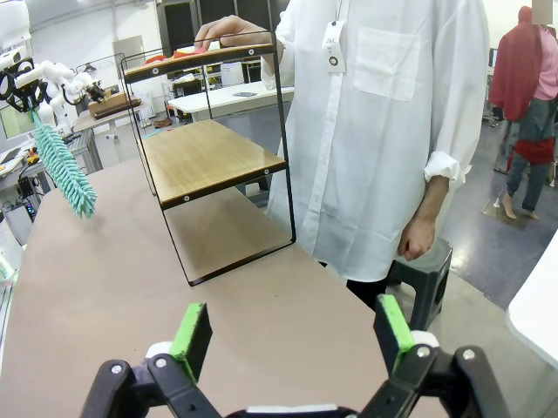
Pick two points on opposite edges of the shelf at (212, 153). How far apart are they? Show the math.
Physical size ~ 19.5 cm
Edges: (151, 173), (252, 141)
Apparent size = sqrt((252 - 151)**2 + (173 - 141)**2) = 106 px
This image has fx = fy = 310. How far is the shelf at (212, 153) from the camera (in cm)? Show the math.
Distance = focal length * physical size / apparent size = 310 * 19.5 / 106 = 57.0 cm
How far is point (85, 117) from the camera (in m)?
2.288
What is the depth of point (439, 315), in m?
1.278
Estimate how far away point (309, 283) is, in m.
0.485
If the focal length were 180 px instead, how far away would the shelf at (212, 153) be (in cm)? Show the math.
Distance = focal length * physical size / apparent size = 180 * 19.5 / 106 = 33.1 cm
